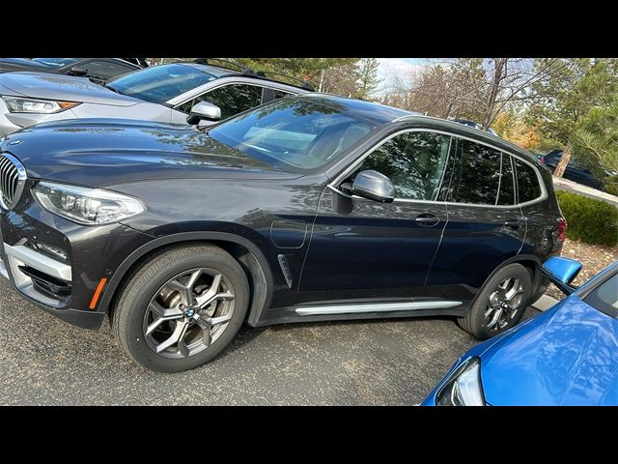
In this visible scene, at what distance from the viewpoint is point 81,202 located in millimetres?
2424

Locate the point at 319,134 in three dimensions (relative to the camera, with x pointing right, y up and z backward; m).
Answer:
(0.08, 0.72, -3.50)

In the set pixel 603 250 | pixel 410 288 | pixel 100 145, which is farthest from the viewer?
pixel 603 250

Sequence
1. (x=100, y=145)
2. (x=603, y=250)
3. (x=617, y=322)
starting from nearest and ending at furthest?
(x=617, y=322)
(x=100, y=145)
(x=603, y=250)

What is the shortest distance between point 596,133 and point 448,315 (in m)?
4.40

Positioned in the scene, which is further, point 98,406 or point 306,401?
point 306,401

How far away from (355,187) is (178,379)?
161cm

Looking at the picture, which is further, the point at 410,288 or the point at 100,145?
the point at 410,288

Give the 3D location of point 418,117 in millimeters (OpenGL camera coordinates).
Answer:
(852, 889, -3658)

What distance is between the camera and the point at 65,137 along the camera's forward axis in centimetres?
290

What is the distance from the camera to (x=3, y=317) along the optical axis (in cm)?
299

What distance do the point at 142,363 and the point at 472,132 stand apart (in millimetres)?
3097

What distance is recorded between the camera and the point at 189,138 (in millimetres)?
3393

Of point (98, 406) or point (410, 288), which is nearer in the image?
point (98, 406)

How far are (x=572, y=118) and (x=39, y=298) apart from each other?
54.0ft

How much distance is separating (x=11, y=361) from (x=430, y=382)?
108 inches

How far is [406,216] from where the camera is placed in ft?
11.2

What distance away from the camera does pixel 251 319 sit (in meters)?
3.04

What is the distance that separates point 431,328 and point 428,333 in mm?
152

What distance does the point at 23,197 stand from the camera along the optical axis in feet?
8.35

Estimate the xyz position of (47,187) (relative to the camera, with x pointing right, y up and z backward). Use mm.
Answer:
(-1382, 238, -2490)

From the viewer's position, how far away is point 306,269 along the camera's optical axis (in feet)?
10.1

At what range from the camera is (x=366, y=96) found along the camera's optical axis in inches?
1612
